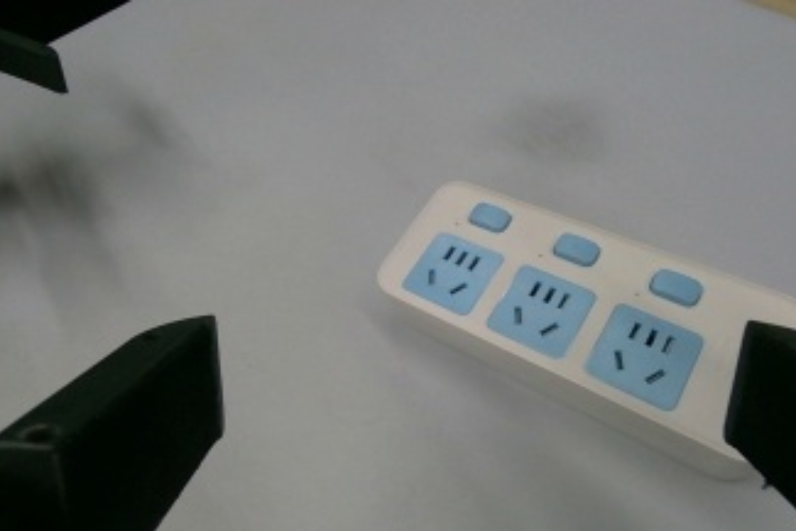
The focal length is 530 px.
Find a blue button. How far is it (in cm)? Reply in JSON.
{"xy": [672, 285], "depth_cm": 20.8}
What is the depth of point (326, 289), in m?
0.278
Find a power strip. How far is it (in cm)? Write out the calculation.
Position in the image: (601, 316)
Edge pixels: (554, 394), (631, 241)
Size in the image = √((631 - 554)² + (394 - 241)²) = 171 px
Physical size ≈ 7.2 cm
Depth = focal length · physical size / size in the image = 530 · 7.2 / 171 = 22.3 cm
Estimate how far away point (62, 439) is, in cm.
5.7
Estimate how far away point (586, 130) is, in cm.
29.9
